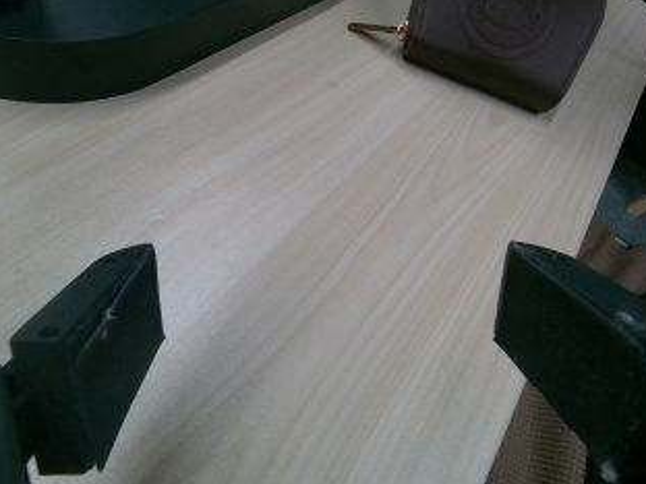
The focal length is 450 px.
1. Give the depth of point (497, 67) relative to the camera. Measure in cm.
approximately 27.5 centimetres
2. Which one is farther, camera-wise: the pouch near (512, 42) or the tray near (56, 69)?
the pouch
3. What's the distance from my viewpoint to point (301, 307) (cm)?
approximately 16.7 centimetres
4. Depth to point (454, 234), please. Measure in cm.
approximately 21.2 centimetres
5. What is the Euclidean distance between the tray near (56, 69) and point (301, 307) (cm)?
approximately 13.1 centimetres
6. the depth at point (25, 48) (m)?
approximately 0.154 metres
